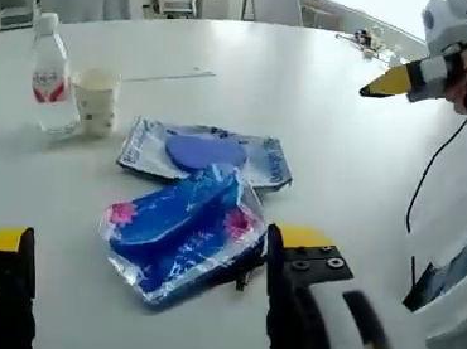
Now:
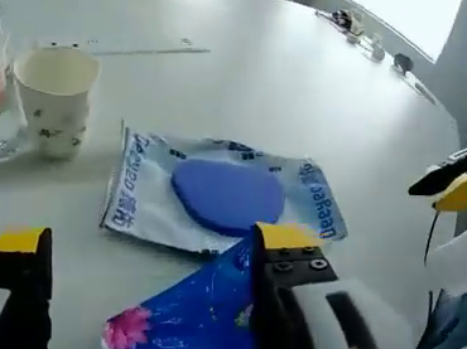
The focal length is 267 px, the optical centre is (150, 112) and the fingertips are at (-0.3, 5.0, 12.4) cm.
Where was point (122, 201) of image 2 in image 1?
[130, 152]
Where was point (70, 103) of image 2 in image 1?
[102, 96]
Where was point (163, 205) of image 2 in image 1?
[157, 157]
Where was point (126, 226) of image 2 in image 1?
[131, 163]
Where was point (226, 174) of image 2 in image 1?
[204, 144]
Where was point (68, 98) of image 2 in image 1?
[101, 93]
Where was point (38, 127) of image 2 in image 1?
[85, 113]
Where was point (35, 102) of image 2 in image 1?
[83, 96]
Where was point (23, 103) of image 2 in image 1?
[76, 100]
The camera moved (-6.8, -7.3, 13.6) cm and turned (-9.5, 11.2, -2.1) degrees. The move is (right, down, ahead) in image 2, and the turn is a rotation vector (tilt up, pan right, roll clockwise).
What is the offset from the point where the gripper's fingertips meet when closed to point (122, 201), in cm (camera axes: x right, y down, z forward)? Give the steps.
Match in image 1: (130, 152)
Lens distortion: small
Corrected for the turn = (130, 152) rotated by (9.5, -11.2, 2.1) degrees = (76, 106)
Shift in y = 106 − 201 = -95 px
Pixels from centre = 106 − 112 = -6 px
Depth = (focal length × move down − pixels from centre × move ahead) ÷ shift = (267 × (-7.3) − (-6) × 13.6) ÷ (-95) = (-1949.1 − (-81.6)) ÷ (-95) = -1867.5 ÷ (-95) = 19.7 cm
Right of the camera ≈ -2.2 cm
Down from the camera ≈ 6.9 cm
Offset = (right, down, depth) − fingertips = (-2.2, 6.9, 19.7) − (-0.3, 5.0, 12.4) = (-1.9, 1.9, 7.3) cm
Is that point where the fingertips would close? no
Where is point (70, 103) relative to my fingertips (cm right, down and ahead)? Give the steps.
Match in image 1: (102, 96)
Lens distortion: small
Corrected for the turn = (102, 96) rotated by (9.5, -11.2, 2.1) degrees = (45, 45)
Shift in y = 45 − 103 = -58 px
Pixels from centre = 45 − 112 = -67 px
Depth = (focal length × move down − pixels from centre × move ahead) ÷ shift = (267 × (-7.3) − (-67) × 13.6) ÷ (-58) = (-1949.1 − (-911.2)) ÷ (-58) = -1037.9 ÷ (-58) = 17.9 cm
Right of the camera ≈ -5.6 cm
Down from the camera ≈ -0.6 cm
Offset = (right, down, depth) − fingertips = (-5.6, -0.6, 17.9) − (-0.3, 5.0, 12.4) = (-5.3, -5.6, 5.5) cm
Is that point where the fingertips would close? no
